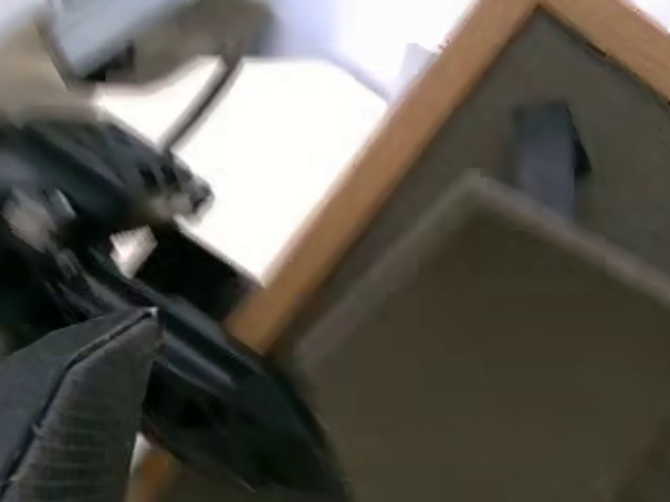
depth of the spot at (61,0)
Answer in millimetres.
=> 147
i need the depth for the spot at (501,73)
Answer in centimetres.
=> 15.6
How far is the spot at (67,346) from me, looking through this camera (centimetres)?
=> 8.4
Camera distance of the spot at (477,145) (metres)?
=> 0.159
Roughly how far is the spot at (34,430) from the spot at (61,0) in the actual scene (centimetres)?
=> 10.4
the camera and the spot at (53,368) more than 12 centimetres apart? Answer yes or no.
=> No
